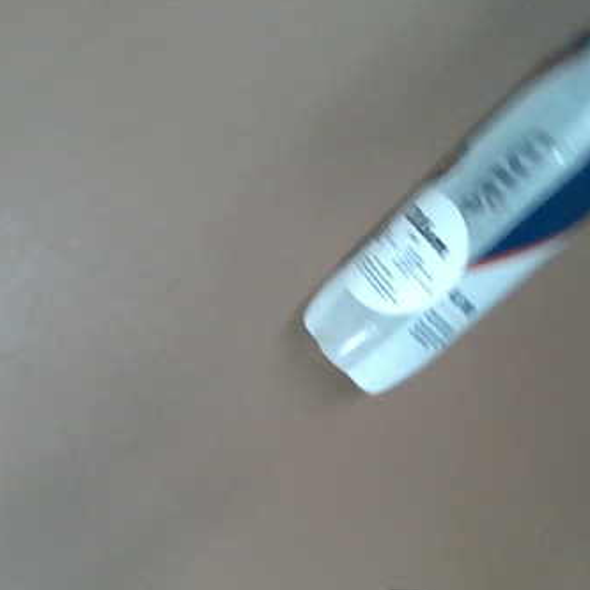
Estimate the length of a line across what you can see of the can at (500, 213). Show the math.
Real size ≈ 7.3 cm
Edges: (451, 158), (545, 263)
Size in the image = √((545 − 451)² + (263 − 158)²) = 141 px
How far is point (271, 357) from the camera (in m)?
0.454
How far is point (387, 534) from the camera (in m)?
0.504
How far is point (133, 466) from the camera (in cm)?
49.0
